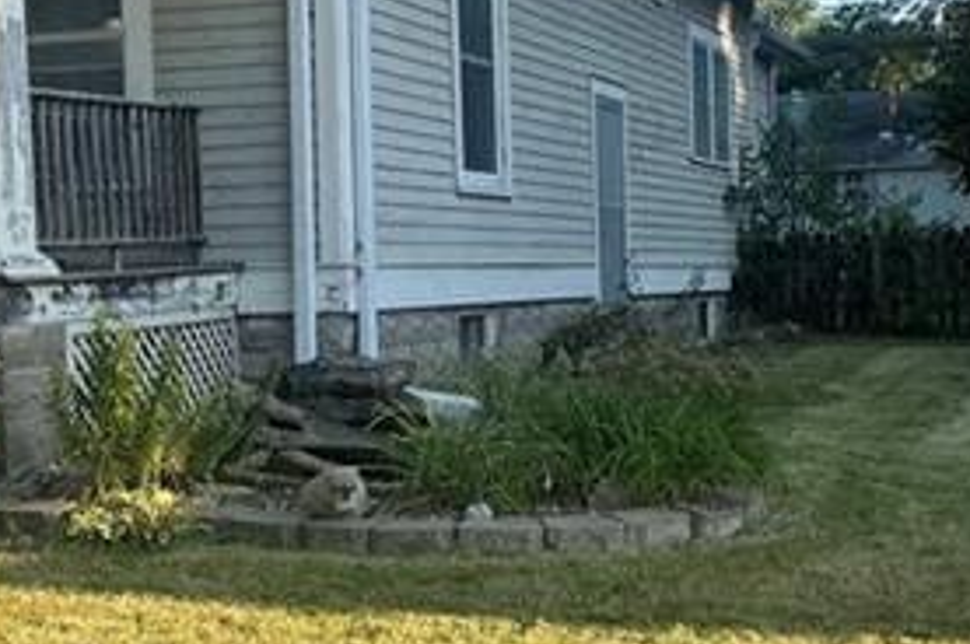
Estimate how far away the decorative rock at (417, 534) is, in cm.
600.8
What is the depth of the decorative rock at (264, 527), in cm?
618.8
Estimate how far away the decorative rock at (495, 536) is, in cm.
602.7
